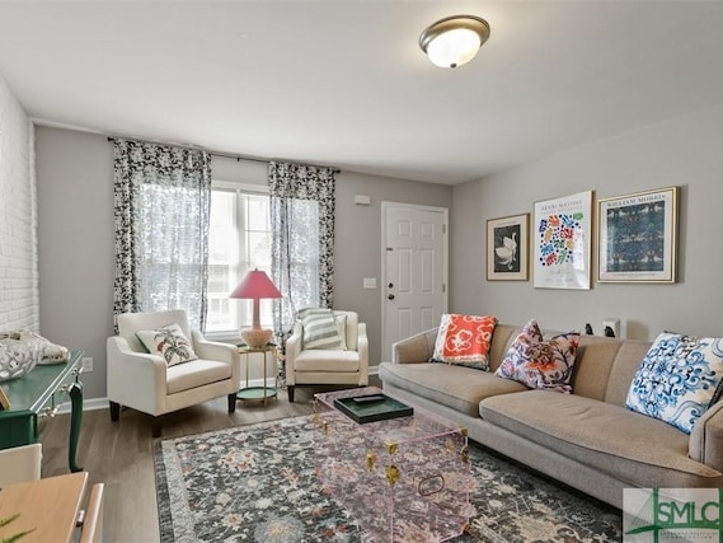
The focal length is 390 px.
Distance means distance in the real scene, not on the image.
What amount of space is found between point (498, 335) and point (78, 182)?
12.4 ft

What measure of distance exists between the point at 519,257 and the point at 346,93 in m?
2.77

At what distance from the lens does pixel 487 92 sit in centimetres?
268

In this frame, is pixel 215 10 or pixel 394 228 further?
pixel 394 228

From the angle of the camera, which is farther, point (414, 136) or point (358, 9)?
point (414, 136)

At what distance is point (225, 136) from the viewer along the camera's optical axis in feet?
11.3

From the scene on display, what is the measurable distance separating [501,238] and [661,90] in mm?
2146

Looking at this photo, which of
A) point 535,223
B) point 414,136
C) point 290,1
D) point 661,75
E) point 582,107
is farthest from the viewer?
point 535,223

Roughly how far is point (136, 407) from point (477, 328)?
2667mm

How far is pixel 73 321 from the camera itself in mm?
3249

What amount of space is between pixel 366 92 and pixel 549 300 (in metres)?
2.85

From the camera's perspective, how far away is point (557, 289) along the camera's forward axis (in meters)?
4.06

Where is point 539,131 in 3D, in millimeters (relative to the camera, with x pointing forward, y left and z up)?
(3426, -1516, 1196)

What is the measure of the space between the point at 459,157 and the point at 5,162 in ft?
12.2

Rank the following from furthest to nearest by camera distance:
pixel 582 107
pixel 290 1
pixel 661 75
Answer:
pixel 582 107 → pixel 661 75 → pixel 290 1

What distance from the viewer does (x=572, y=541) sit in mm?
1713

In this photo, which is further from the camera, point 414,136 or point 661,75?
point 414,136

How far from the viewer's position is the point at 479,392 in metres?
2.52

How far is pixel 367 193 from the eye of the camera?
474 cm

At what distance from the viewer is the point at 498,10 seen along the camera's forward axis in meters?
1.85

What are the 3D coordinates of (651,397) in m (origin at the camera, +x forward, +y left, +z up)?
(2.07, -1.47, -0.64)

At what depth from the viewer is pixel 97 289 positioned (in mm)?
3347

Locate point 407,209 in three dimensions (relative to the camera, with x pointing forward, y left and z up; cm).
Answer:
(501, -57, 79)
